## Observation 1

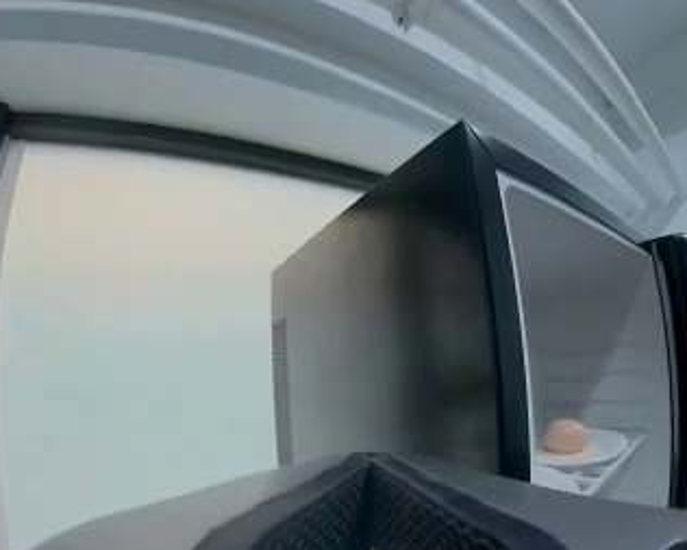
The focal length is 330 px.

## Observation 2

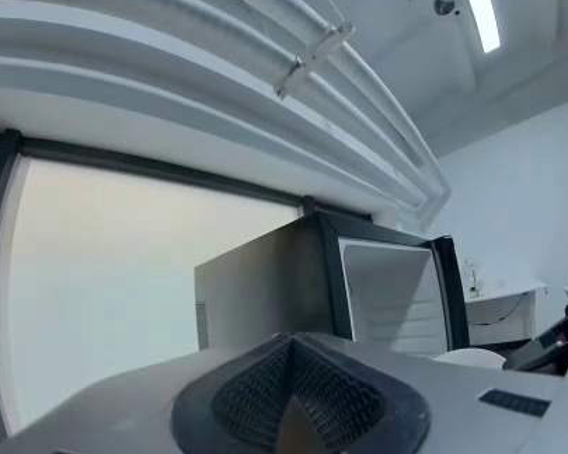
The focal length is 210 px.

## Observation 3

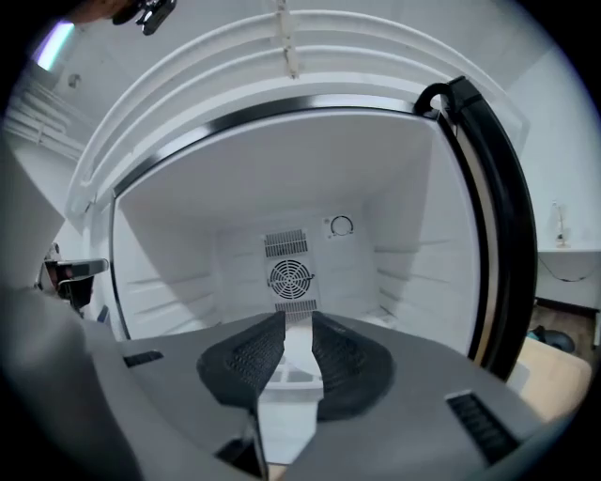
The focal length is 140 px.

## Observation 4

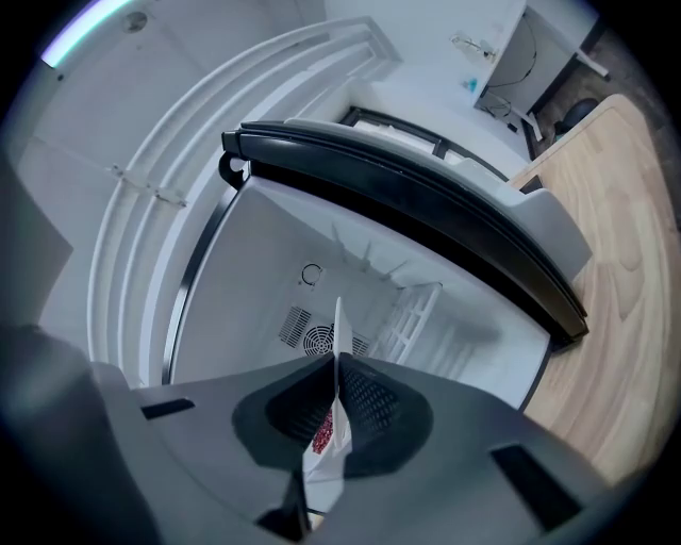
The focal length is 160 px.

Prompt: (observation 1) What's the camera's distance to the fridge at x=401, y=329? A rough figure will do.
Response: ~19 cm

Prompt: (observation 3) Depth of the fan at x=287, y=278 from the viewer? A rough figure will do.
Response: ~28 cm

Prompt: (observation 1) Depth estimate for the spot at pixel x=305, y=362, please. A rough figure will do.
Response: ~31 cm

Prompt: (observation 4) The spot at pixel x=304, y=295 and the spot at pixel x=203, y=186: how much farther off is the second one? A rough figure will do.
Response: ~25 cm

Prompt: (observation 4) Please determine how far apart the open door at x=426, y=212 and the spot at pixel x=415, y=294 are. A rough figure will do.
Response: ~13 cm

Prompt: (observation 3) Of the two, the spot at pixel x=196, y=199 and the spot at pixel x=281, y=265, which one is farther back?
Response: The spot at pixel x=281, y=265

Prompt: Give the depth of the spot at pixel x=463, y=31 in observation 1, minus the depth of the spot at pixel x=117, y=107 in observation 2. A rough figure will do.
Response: 25 cm

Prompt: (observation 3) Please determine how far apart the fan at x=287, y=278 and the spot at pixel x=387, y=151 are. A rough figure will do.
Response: ~26 cm

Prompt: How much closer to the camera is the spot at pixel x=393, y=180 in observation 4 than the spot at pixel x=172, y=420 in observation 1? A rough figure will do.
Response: 65 cm

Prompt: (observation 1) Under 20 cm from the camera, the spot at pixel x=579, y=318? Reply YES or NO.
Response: NO

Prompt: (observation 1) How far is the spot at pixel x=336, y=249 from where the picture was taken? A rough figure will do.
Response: ~27 cm

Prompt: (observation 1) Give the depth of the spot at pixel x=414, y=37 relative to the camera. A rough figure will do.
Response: ~89 cm

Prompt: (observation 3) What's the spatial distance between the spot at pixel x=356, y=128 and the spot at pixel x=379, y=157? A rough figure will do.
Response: ~5 cm

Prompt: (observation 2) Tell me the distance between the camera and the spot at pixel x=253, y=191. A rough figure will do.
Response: ~123 cm

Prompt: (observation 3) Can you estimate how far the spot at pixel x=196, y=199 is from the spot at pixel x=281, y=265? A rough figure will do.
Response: ~19 cm

